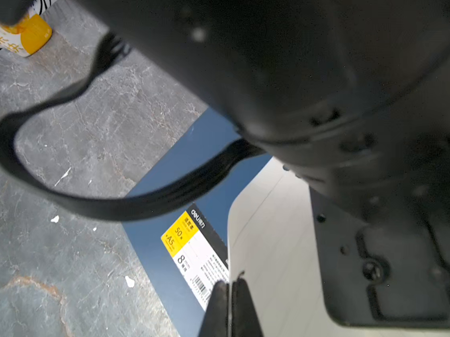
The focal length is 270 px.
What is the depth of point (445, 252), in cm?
7.1
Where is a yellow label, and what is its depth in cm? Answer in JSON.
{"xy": [180, 232], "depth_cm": 22.9}
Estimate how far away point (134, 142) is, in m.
0.28
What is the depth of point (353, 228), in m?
0.09
